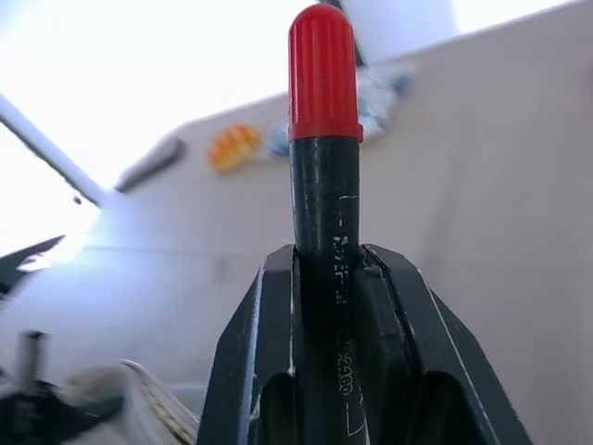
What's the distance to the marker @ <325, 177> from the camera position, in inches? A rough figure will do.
That's 3 in.
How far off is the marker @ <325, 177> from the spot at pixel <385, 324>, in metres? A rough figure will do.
They're about 0.04 m apart.
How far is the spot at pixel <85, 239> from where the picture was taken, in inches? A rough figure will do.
About 31 in.
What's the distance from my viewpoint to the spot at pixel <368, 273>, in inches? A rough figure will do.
Depth: 3 in.
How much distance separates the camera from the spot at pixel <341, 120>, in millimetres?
Somewhere near 82 mm.
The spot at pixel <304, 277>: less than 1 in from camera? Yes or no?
no
